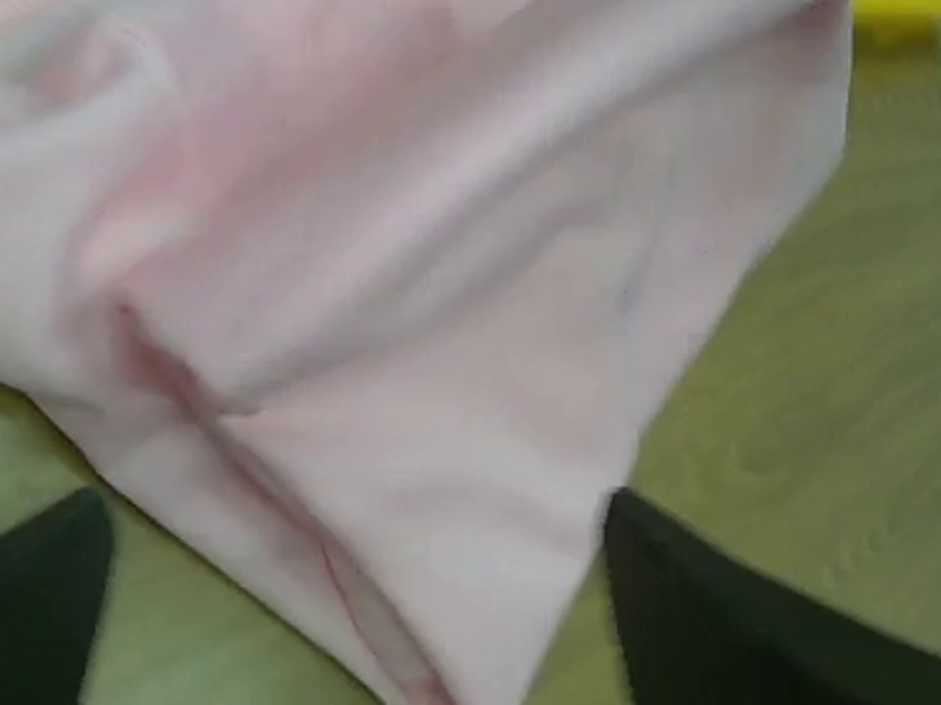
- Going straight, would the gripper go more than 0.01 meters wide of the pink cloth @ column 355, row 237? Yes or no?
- yes
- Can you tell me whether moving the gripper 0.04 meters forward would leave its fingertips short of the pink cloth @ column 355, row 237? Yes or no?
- yes
